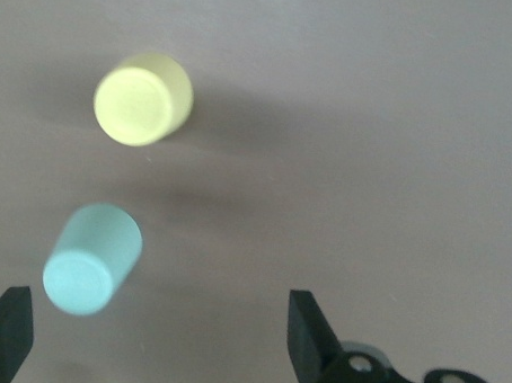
Operator: quick one: in the image, would the light blue cup at <98, 246> go down or up to get to the yellow cup at <143, 97>?
a: down
b: up
Robot: b
Operator: is the light blue cup at <98, 246> less than 0.03 m across
a: Yes
b: No
Robot: b
Operator: Which horizontal direction should the yellow cup at <143, 97> be moved so that it is in the centre of the image, not off to one side?
a: left
b: right
Robot: b
